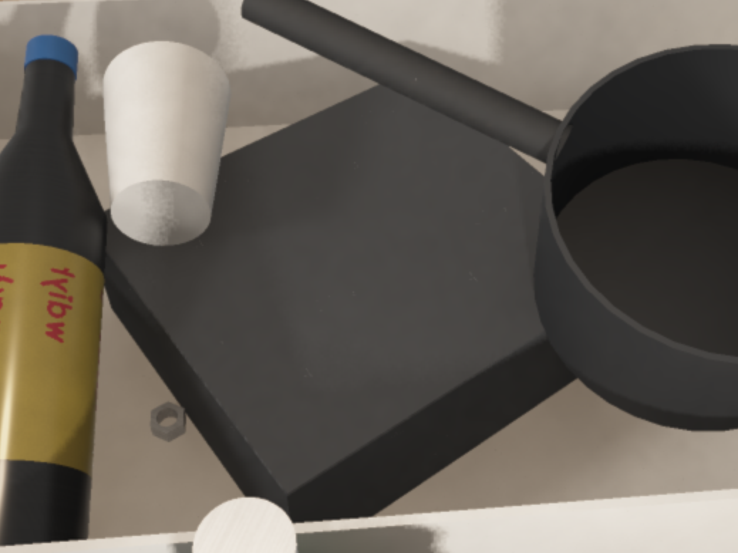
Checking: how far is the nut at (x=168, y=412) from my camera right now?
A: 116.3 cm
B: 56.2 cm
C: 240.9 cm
B
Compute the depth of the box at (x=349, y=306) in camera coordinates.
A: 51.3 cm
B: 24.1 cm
A
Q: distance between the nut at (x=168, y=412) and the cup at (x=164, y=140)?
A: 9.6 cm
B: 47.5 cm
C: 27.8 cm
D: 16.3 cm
D
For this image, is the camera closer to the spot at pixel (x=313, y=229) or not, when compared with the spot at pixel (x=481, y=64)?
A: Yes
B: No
A
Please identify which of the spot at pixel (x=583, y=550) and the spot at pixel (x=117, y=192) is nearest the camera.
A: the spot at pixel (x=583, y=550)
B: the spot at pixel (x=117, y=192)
A
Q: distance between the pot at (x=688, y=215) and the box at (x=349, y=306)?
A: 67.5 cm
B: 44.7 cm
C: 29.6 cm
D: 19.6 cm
D
